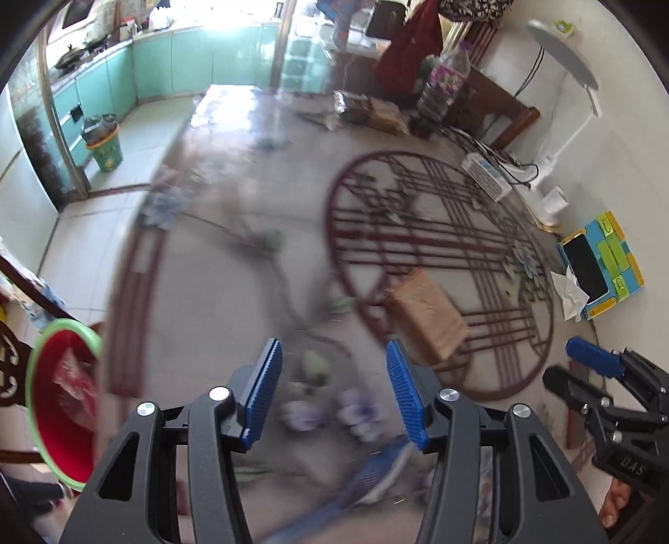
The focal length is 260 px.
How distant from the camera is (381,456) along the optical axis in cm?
18.8

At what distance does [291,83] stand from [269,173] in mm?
874

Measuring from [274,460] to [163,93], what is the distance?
2.894m

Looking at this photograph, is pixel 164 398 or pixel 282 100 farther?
pixel 282 100

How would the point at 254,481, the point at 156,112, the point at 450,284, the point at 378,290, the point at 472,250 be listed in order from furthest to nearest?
1. the point at 156,112
2. the point at 472,250
3. the point at 450,284
4. the point at 378,290
5. the point at 254,481

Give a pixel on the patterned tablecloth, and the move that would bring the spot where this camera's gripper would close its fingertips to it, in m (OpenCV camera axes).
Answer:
[234, 293], offset (-0.093, -0.024, 0.096)

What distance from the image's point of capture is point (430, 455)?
19.5cm

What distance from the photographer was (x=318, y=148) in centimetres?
36.0

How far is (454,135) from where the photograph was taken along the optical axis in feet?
1.817

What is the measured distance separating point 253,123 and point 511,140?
0.771 meters

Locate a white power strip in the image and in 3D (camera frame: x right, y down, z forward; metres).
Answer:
(487, 176), at (0.310, -0.214, 0.424)

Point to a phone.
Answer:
(586, 268)

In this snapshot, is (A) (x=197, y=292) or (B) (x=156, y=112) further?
(B) (x=156, y=112)

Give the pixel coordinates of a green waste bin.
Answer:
(105, 147)

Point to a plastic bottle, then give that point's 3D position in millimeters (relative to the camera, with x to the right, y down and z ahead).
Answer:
(445, 80), at (210, -381, 340)

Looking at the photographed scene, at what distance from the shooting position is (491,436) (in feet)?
0.189

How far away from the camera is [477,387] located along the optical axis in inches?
9.47

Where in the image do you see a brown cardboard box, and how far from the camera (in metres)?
(427, 320), 0.237 metres

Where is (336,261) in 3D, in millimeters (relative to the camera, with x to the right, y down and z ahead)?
(1, -21, 270)

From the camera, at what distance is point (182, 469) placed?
0.463ft

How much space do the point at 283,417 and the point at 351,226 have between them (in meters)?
0.218

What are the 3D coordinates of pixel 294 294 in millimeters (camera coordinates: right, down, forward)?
(-38, 12, 241)

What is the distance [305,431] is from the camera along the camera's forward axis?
0.611ft
